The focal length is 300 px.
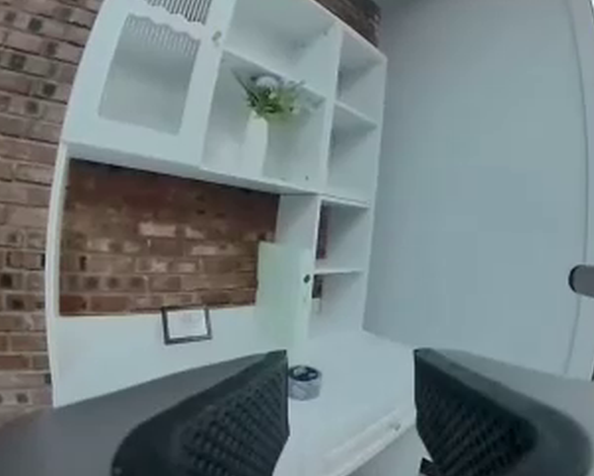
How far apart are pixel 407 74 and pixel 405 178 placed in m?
0.599

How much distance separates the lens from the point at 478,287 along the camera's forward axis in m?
1.112

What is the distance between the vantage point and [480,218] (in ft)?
3.626

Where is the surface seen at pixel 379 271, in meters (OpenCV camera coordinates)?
(0.428, 0.182, 1.519)

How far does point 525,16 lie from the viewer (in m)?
0.878

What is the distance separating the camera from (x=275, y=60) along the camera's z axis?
1042mm

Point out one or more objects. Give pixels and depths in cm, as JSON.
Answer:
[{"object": "tape", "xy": [302, 378], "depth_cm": 74.6}]

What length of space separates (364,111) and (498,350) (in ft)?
3.838

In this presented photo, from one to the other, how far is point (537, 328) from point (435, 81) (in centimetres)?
124.3

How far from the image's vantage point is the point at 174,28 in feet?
1.954

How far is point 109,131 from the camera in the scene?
22.16 inches

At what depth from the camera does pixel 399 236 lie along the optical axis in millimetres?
1429

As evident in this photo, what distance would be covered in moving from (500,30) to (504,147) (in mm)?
599

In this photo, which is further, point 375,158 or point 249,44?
point 375,158

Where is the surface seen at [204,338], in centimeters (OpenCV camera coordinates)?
(-30.6, 33.0, 96.7)

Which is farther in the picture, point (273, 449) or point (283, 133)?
point (283, 133)

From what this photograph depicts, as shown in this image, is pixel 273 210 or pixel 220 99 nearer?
pixel 220 99

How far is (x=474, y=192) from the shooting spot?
3.686 feet
